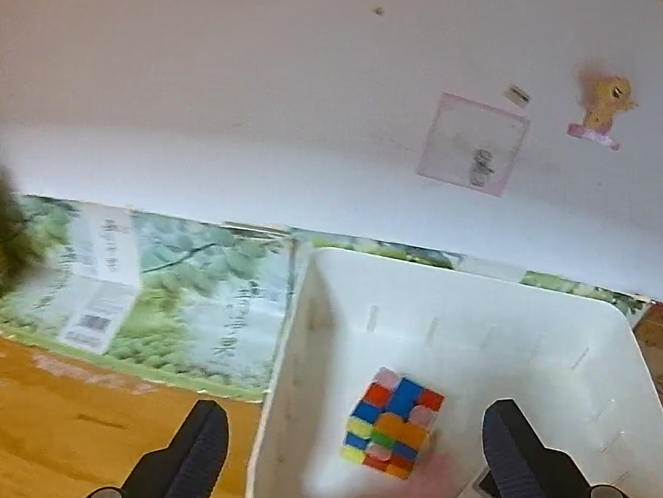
Q: How far are the white bin at pixel <482, 341> and the colour cube at pixel <388, 427> from each other (cm)?
A: 17.8 cm
Q: Is the colour cube at pixel <388, 427>'s width under 6.7 cm? True or false?
A: True
Q: Camera distance of the colour cube at pixel <388, 427> (cm)?
A: 30.0 cm
